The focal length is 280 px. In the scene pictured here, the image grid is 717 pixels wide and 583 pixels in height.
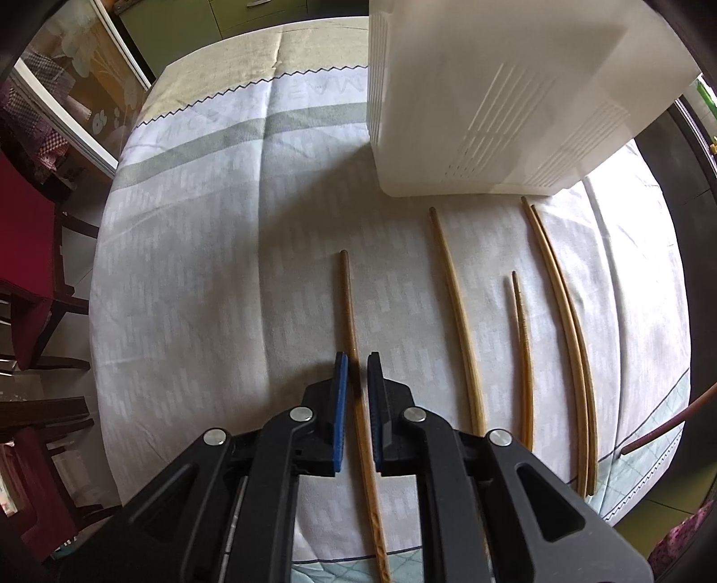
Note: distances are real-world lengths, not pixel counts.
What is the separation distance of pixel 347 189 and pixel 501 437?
0.457 ft

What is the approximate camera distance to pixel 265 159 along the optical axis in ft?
0.499

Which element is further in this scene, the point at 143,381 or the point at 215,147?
the point at 215,147

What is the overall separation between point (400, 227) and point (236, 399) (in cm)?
12.7

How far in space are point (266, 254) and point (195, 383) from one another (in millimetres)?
83

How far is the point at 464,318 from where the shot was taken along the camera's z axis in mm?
133

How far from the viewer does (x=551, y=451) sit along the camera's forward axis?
0.122 m

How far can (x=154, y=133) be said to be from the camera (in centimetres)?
15.9

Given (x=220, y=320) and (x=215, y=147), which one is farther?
(x=215, y=147)

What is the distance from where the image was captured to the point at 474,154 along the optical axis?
0.341 ft

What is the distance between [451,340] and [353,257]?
6.6 centimetres

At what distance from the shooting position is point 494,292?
139 millimetres

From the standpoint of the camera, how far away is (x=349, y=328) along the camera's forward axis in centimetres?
13.4

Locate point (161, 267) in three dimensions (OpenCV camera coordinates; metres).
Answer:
(-0.120, -0.016, 0.139)

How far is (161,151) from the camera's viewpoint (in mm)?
156

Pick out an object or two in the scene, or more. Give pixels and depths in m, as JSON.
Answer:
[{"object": "white bin", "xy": [471, 112], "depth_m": 0.078}, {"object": "brown chopstick", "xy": [347, 292], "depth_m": 0.137}, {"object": "short chopstick", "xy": [522, 341], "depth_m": 0.133}, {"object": "paired chopsticks", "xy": [567, 316], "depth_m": 0.133}, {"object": "tablecloth", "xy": [201, 269], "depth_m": 0.139}, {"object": "pale chopstick", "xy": [453, 292], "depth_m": 0.137}]

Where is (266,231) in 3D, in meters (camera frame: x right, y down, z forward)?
(-0.049, -0.034, 0.143)

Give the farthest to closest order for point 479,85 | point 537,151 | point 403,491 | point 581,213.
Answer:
point 581,213, point 403,491, point 537,151, point 479,85
